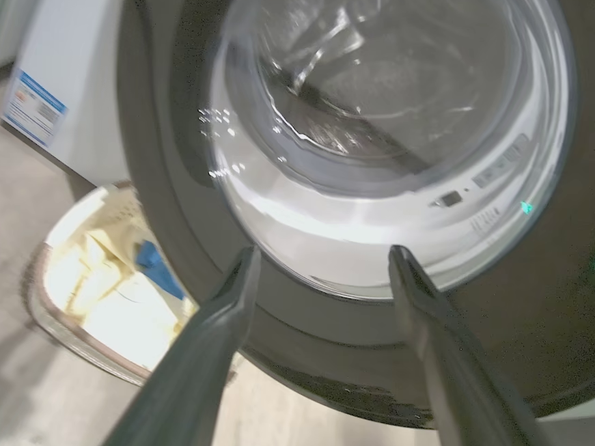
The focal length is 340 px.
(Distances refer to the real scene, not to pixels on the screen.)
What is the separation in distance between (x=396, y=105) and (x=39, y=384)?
0.569 meters

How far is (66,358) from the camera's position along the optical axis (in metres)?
0.479

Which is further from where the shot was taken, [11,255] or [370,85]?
[11,255]

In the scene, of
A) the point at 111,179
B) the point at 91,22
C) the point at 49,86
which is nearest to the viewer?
the point at 91,22

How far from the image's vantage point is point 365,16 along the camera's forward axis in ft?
1.061

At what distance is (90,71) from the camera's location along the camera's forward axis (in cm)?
41.0

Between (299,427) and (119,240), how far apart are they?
0.549 metres

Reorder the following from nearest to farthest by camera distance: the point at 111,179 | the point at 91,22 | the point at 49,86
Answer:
the point at 91,22
the point at 49,86
the point at 111,179

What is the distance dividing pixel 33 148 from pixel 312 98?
0.462 meters

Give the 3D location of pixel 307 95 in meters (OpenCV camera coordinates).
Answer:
(0.012, -0.156, 0.402)

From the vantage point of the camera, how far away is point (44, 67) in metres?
0.423

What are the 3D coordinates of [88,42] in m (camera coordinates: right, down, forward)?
(-0.239, -0.207, 0.381)

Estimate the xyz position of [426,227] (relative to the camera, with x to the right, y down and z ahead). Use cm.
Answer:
(18.5, 0.8, 46.6)

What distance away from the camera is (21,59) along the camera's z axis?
0.423 metres

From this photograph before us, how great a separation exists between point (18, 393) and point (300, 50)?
0.537 meters

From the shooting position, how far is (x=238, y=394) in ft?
2.126

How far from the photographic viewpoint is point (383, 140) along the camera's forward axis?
0.412m

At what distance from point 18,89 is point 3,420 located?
1.386 feet

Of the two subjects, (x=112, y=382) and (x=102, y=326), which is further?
(x=112, y=382)

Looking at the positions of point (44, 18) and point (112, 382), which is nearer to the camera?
point (44, 18)

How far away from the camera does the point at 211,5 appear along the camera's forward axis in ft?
0.993

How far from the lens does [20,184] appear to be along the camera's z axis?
51.5 centimetres

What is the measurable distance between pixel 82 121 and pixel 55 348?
1.029ft
